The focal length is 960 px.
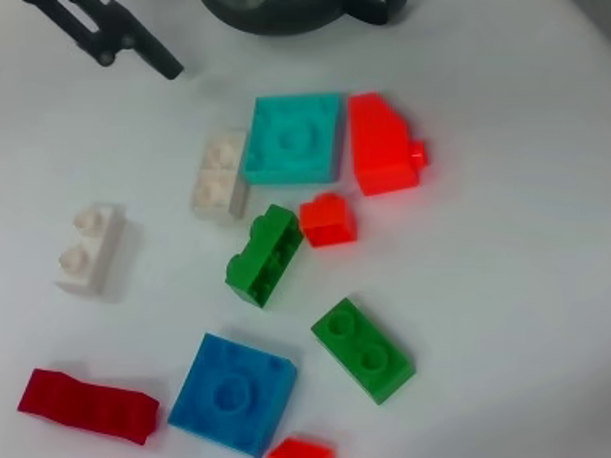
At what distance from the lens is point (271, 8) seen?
1.155ft

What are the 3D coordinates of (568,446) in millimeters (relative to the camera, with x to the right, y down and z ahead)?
(74, 61, 274)

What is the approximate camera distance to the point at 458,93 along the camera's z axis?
33.5 centimetres

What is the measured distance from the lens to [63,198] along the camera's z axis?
369 mm

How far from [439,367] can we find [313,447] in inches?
1.78

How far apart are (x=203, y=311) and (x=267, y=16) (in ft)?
0.367

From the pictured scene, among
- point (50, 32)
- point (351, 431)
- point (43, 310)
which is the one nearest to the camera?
point (351, 431)

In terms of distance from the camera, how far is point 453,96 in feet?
1.101

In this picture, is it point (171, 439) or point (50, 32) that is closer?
point (171, 439)

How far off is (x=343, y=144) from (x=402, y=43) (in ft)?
0.146

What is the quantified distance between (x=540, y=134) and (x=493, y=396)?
0.292ft

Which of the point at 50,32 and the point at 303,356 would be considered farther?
the point at 50,32

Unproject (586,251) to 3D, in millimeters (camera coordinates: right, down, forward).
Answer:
(85, 7, 297)

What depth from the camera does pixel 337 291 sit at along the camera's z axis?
1.039 ft

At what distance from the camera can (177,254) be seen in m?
0.342

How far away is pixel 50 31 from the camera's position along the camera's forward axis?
1.344 feet

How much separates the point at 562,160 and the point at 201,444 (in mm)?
147

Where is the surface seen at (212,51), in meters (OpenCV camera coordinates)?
(-0.036, -0.069, 0.378)

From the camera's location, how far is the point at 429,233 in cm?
31.6

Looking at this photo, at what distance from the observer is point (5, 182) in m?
0.381

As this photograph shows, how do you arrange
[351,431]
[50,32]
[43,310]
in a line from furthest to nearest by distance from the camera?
[50,32]
[43,310]
[351,431]

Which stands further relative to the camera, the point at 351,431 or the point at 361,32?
the point at 361,32

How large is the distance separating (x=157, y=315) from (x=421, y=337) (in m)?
0.093
